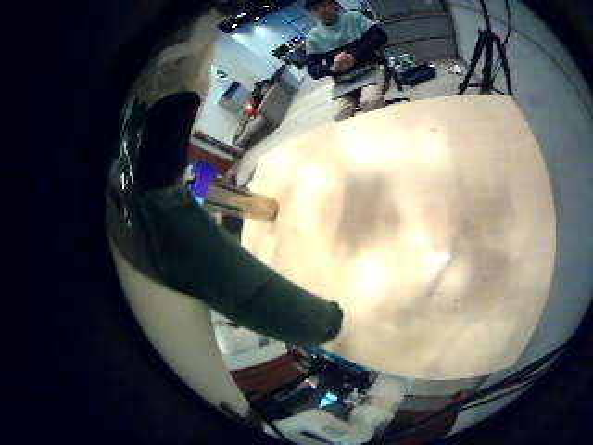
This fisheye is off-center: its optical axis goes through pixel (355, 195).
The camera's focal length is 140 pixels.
[request] For this photo, is the spot at pixel 358,319 or the spot at pixel 367,147 closer to the camera?
[reply] the spot at pixel 358,319
[request] Give me the depth of the spot at pixel 302,104.
[reply] about 215.3 centimeters
[request] Tell me the distance from the viewpoint to the spot at pixel 314,260.
[reply] about 36.7 centimeters
